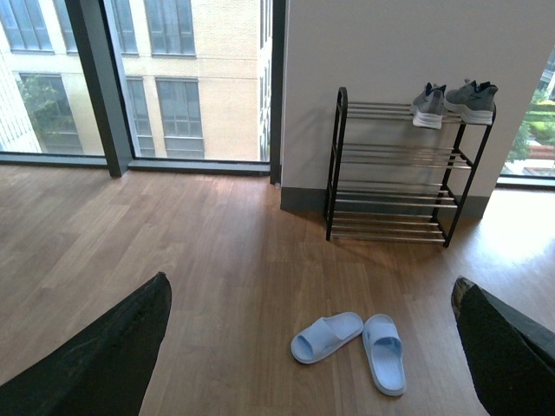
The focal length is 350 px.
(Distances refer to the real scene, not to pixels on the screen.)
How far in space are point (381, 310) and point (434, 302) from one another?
0.17 m

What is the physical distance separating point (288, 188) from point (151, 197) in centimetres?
63.0

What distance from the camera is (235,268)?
1.14m

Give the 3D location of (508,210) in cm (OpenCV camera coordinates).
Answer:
(95.1, -0.9, 140.8)

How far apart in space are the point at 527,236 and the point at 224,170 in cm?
130.4

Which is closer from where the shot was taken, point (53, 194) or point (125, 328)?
point (125, 328)

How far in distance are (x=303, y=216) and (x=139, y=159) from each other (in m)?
0.99

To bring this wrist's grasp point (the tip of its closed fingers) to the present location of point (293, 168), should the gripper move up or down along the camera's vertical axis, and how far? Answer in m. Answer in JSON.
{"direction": "up", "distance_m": 0.191}

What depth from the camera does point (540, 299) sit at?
101.4 centimetres

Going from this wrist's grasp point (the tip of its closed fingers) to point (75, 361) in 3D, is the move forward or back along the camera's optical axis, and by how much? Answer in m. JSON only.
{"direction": "back", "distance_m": 0.036}

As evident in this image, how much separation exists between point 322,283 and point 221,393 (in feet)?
1.43

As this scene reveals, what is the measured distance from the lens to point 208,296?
1.03 meters

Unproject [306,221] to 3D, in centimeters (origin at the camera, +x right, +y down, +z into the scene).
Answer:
(11.6, 3.5, 136.0)

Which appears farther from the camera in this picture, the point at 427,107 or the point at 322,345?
the point at 427,107

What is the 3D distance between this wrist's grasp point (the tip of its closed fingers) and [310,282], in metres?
1.00

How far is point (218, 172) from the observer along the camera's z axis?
5.654ft

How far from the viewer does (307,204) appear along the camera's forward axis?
142.0 cm

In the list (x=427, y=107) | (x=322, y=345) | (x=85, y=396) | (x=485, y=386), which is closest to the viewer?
(x=85, y=396)

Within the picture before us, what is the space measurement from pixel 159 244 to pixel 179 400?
2.003 feet

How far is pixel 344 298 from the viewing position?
1015mm

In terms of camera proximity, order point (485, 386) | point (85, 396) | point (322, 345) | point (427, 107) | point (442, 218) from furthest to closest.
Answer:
point (442, 218) > point (427, 107) > point (322, 345) > point (485, 386) > point (85, 396)

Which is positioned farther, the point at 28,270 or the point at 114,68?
the point at 114,68

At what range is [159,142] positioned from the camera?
1.80m

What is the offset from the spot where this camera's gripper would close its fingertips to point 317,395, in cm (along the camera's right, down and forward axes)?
(8.3, 39.3, 67.5)

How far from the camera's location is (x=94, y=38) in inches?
56.84

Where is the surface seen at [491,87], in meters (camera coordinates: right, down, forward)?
(0.590, -0.345, 0.944)

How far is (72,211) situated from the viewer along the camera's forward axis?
1.45 metres
